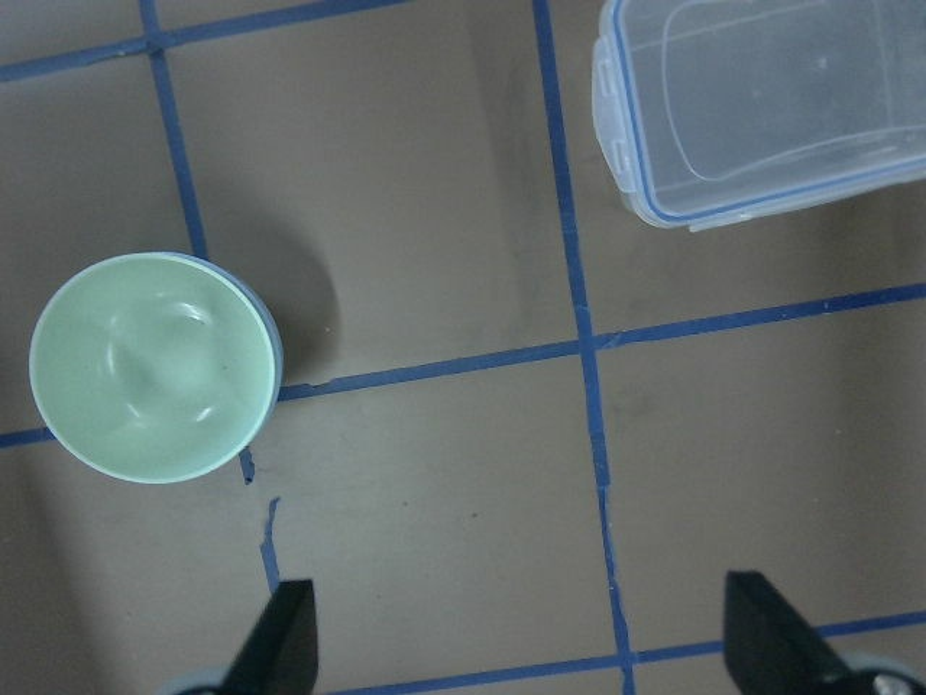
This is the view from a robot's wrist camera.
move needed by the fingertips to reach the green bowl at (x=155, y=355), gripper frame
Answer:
221 mm left, 20 mm up and 294 mm forward
